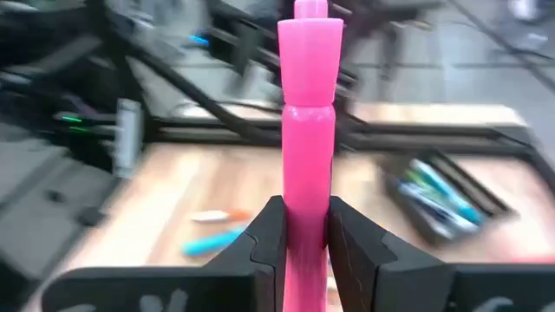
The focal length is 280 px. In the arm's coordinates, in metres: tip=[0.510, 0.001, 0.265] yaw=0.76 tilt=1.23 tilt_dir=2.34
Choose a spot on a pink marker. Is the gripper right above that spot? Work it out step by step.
Pink marker: at (310, 33)
Going straight down, the gripper lands at: (305, 205)
Error right in the image ≈ 0.000 m
Error up in the image ≈ 0.008 m
Image right, in the arm's axes = (cos(yaw), sin(yaw)) = (cos(0.76), sin(0.76)) = (0.725, 0.689)
Image up, in the arm's axes = (-sin(yaw), cos(yaw)) = (-0.689, 0.725)
Move = error right × image right + error up × image up = 0.000 × (0.725, 0.689) + 0.008 × (-0.689, 0.725) = (-0.006, 0.006) m
New position = tip + move = (0.510, 0.001) + (-0.006, 0.006) = (0.504, 0.007) m
Length of the move = √((-0.006)² + 0.006²) = 0.008 m
Lined up (within 0.02 m)? 0.008 < 0.02, so yes
